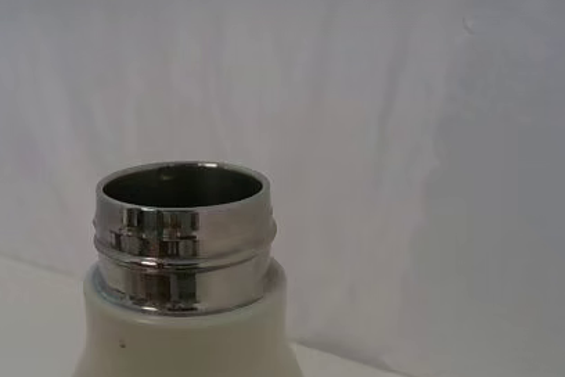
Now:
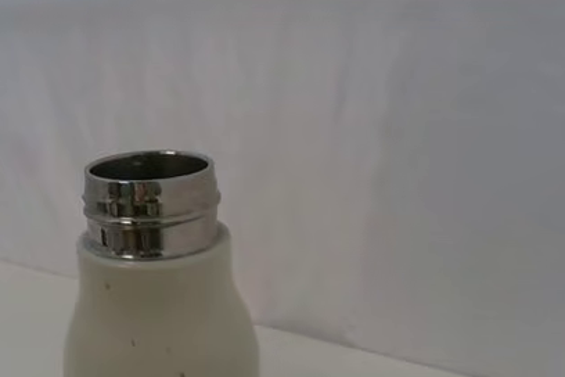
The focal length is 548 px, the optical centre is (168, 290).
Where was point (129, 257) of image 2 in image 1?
[152, 309]
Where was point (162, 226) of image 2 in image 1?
[198, 271]
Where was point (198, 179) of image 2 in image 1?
[249, 208]
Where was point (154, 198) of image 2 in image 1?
[189, 234]
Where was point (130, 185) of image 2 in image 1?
[157, 213]
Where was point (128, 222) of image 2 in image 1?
[151, 263]
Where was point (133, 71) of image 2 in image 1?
[157, 61]
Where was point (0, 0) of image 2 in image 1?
out of view
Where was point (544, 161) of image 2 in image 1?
out of view
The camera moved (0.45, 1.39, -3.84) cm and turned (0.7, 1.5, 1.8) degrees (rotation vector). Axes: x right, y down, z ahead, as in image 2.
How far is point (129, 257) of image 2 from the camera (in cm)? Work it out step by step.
Match in image 1: (152, 309)
Lens distortion: small
Corrected for the turn = (152, 309) rotated by (-0.7, -1.5, -1.8) degrees = (138, 316)
Parallax in y = 316 - 257 = 59 px
Pixels from centre = 316 - 290 = 26 px
Depth = (focal length · move down - pixels from centre · move ahead) / parallax = (548 · 1.39 - 26 · (-3.84)) / 59 = (761.72 - (-99.84)) / 59 = 861.56 / 59 = 14.6 cm
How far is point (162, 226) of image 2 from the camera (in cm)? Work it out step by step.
Match in image 1: (198, 271)
Lens distortion: small
Corrected for the turn = (198, 271) rotated by (-0.7, -1.5, -1.8) degrees = (183, 277)
Parallax in y = 277 - 226 = 51 px
Pixels from centre = 277 - 290 = -13 px
Depth = (focal length · move down - pixels from centre · move ahead) / parallax = (548 · 1.39 - (-13) · (-3.84)) / 51 = (761.72 - 49.92) / 51 = 711.8 / 51 = 14.0 cm
